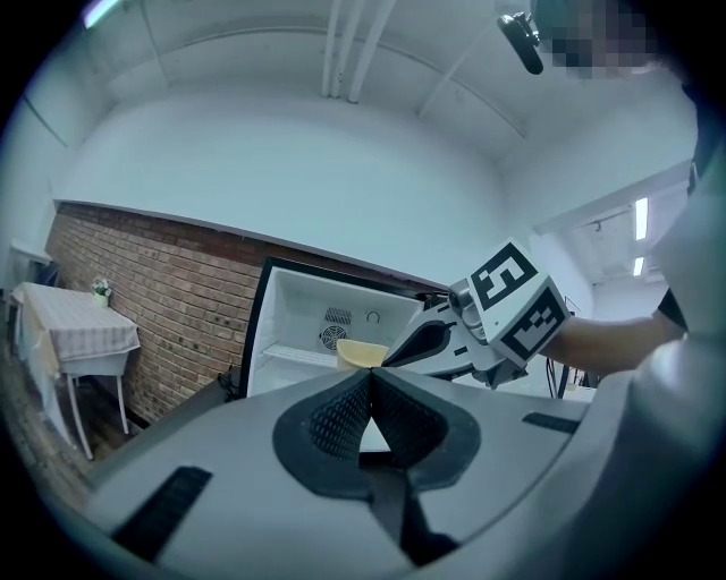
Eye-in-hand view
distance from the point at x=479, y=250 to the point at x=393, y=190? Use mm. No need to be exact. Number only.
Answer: 770
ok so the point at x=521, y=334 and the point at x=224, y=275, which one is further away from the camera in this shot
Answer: point at x=224, y=275
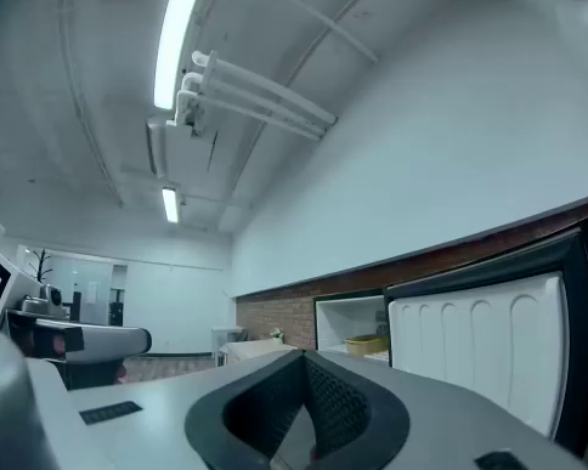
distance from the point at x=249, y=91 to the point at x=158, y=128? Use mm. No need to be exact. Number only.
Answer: 1020
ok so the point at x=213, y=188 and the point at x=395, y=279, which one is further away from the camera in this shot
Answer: point at x=213, y=188
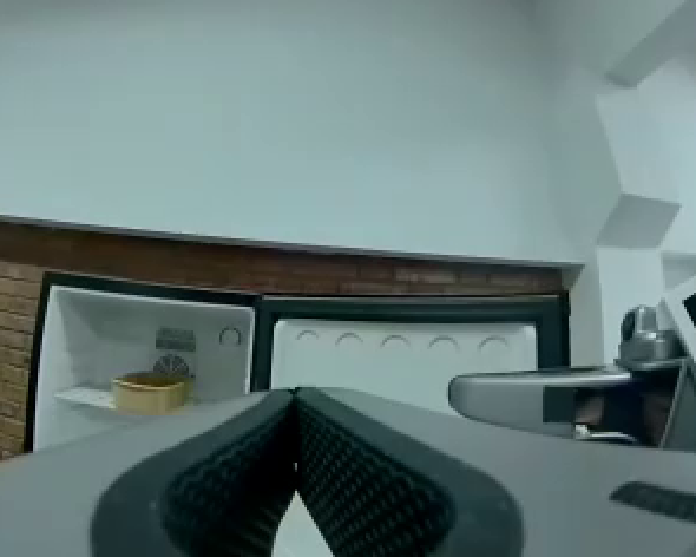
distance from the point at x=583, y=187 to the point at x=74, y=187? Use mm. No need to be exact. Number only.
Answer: 1792
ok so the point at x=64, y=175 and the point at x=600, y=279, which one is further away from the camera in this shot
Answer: point at x=600, y=279
